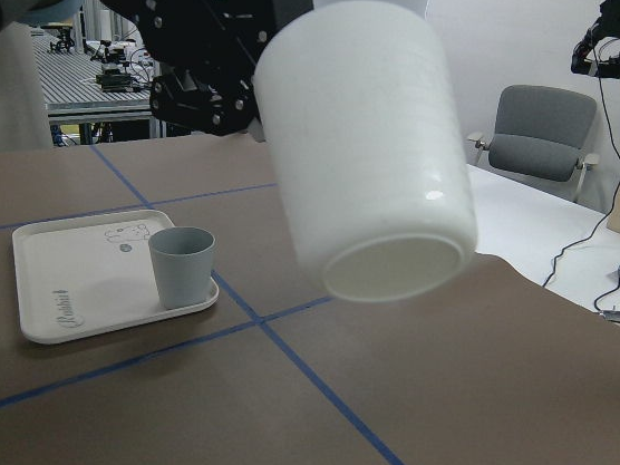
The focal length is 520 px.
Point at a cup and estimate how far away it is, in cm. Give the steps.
Location: (180, 249)
Opposite edges: (178, 228), (193, 303)
Span in pixels = √((193 - 178)² + (303 - 228)²) = 76 px
Actual span ≈ 9.5 cm
Depth = focal length × actual span / span in pixels = 520 × 9.5 / 76 = 65.0 cm
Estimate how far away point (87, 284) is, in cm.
66.1
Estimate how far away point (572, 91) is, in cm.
243.7
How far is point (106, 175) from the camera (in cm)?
102.8
